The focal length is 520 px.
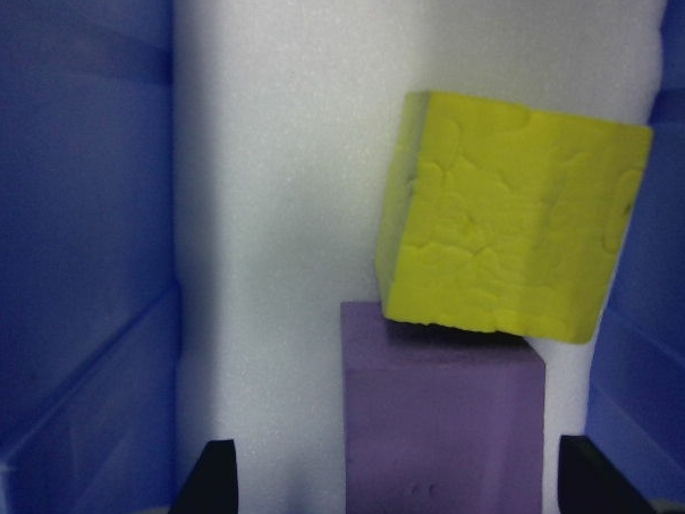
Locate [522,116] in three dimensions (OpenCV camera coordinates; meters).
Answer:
(0.045, -0.035, 0.131)

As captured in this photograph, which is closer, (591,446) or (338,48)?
(591,446)

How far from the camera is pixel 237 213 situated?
0.647 feet

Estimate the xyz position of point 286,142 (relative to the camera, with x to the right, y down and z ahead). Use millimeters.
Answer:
(-20, -42, 191)

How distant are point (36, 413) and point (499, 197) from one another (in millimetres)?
121

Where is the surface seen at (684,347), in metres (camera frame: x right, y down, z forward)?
(0.109, 0.029, 0.164)

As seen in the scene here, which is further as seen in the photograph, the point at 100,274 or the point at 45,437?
the point at 100,274

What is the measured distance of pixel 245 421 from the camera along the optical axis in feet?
0.717

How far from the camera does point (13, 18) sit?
0.335 feet

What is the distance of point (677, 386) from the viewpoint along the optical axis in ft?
0.540

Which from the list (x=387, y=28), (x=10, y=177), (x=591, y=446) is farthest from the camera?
(x=387, y=28)

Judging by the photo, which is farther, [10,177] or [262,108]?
[262,108]

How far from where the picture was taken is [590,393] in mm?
216

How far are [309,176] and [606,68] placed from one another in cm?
11.2

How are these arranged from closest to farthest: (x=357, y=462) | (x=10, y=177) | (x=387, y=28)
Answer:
1. (x=10, y=177)
2. (x=357, y=462)
3. (x=387, y=28)

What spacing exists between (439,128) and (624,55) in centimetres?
9.9

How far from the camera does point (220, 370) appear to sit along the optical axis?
0.213 m

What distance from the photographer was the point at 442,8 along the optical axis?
0.592 ft

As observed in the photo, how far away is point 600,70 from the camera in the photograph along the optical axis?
0.605ft

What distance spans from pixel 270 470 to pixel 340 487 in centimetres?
3.1

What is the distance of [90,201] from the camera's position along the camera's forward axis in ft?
0.449

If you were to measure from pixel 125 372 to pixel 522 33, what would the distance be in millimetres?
173
